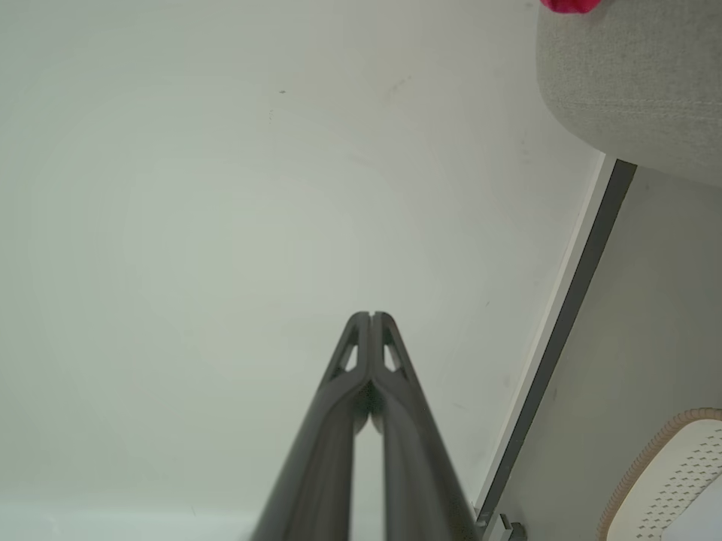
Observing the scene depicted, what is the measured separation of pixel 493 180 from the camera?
620 mm

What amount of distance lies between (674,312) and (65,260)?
0.999 meters

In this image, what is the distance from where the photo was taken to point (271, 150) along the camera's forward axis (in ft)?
1.956

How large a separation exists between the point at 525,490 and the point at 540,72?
0.929 m

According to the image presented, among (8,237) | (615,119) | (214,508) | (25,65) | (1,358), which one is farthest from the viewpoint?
(214,508)

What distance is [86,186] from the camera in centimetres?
60.8

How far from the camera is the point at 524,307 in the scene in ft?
2.380

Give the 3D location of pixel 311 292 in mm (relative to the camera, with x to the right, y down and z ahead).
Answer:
(-93, 42, 704)

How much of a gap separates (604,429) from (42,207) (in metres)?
1.045

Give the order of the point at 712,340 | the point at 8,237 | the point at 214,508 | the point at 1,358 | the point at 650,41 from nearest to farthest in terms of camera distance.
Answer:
the point at 650,41
the point at 712,340
the point at 8,237
the point at 1,358
the point at 214,508

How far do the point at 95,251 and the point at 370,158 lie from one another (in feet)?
1.631

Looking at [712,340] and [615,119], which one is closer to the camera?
[615,119]

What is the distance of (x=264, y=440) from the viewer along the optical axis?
868 millimetres

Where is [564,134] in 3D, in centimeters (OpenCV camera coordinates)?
(32.6, -21.8, 59.1)

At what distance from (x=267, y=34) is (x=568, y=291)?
0.664m

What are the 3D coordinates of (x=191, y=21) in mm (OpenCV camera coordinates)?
(-228, -335, 523)

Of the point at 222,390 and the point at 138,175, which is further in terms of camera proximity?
the point at 222,390

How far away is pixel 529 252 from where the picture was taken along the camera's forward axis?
0.676 meters

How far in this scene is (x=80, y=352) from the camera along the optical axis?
0.735m

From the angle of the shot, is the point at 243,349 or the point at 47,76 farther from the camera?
the point at 243,349

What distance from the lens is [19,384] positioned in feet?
2.485

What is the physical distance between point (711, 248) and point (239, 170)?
2.286ft

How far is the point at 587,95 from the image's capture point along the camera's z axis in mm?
275
